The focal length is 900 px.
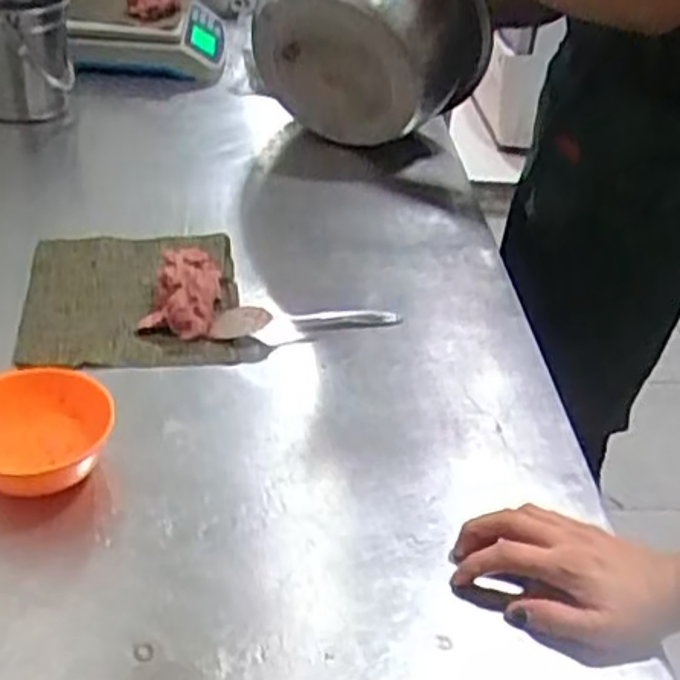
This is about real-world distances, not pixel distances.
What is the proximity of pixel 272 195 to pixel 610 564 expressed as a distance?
0.58 meters

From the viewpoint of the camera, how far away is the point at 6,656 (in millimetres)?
519

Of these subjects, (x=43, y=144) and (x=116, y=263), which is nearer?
(x=116, y=263)

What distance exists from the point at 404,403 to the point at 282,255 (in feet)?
0.73

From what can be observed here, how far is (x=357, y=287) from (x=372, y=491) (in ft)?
0.86

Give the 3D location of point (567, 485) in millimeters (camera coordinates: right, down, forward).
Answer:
(167, 107, 656)

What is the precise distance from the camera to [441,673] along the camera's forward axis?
1.724 feet

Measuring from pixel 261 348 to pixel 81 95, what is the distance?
58.1 cm

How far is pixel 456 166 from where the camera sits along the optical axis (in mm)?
1094

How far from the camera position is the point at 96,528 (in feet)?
1.99

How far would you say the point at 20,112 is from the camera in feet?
3.78

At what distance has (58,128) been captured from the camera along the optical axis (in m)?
1.09

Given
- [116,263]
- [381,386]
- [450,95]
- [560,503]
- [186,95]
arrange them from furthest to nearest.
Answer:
[186,95] → [450,95] → [116,263] → [381,386] → [560,503]

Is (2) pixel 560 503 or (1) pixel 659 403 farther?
(1) pixel 659 403

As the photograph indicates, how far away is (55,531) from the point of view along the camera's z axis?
60.6 cm

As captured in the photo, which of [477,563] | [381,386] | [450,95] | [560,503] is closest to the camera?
[477,563]

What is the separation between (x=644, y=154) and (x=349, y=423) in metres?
0.51

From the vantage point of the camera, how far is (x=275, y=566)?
58.8 centimetres

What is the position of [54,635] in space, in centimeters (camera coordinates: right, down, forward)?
(-16.8, 17.3, 53.1)

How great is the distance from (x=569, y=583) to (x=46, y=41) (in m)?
0.85

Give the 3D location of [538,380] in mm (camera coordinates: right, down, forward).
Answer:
(167, 34, 755)

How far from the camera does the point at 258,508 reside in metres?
0.63

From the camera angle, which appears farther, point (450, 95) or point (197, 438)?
point (450, 95)
